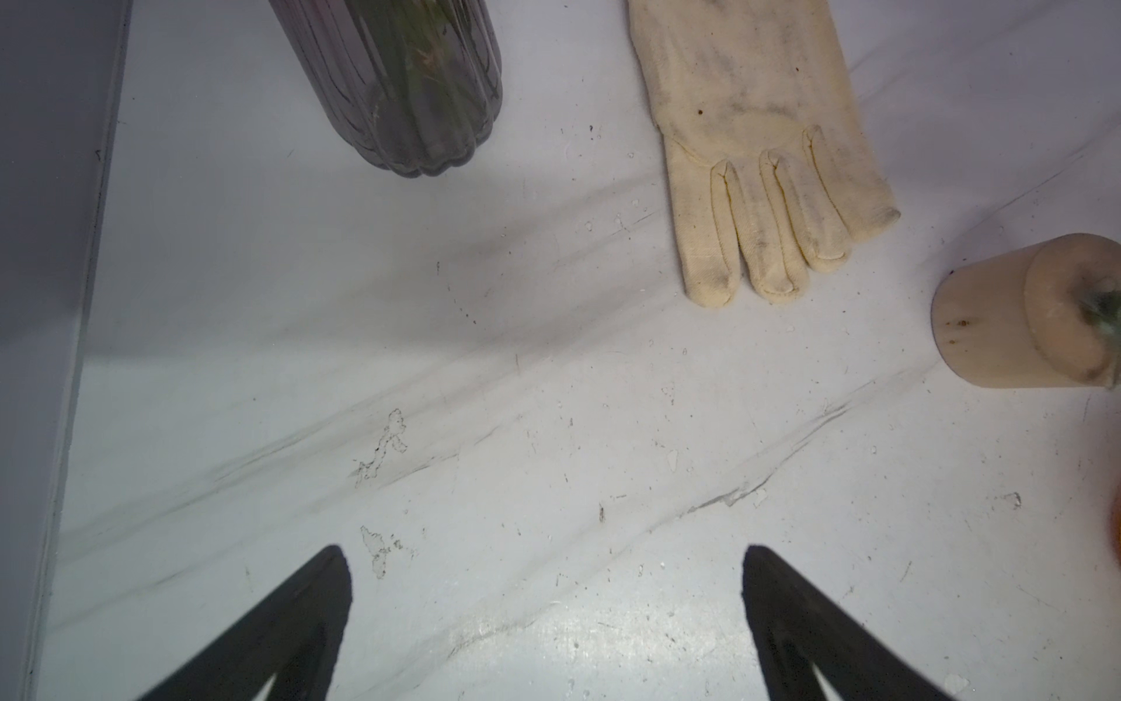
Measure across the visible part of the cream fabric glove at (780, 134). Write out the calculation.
Physical size ~ 13.1 cm
Opposite edges: (666, 159), (858, 118)
Apparent size = sqrt((858 - 666)**2 + (159 - 118)**2) = 196 px
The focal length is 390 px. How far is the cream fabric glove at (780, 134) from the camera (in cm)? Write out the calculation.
Depth = focal length * physical size / apparent size = 390 * 13.1 / 196 = 26.1 cm
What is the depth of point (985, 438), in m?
0.244
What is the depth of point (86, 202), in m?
0.235
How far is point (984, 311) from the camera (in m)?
0.222
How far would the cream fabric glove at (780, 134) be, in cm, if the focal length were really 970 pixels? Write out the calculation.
Depth = focal length * physical size / apparent size = 970 * 13.1 / 196 = 64.8 cm
